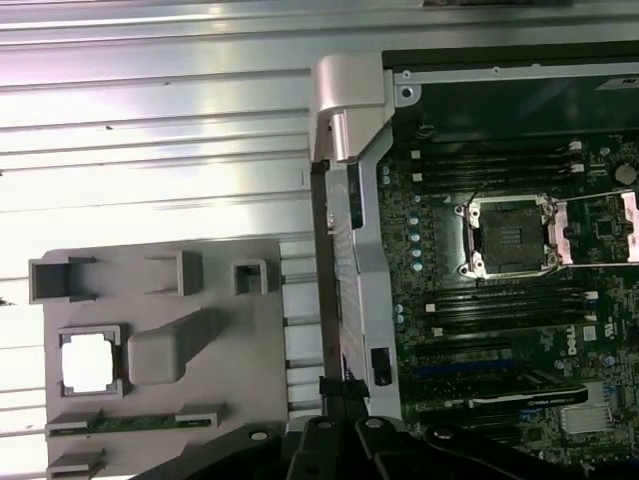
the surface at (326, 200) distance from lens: 36 cm
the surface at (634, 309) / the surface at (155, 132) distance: 48 cm
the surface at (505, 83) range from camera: 22 cm
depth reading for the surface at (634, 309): 37 cm
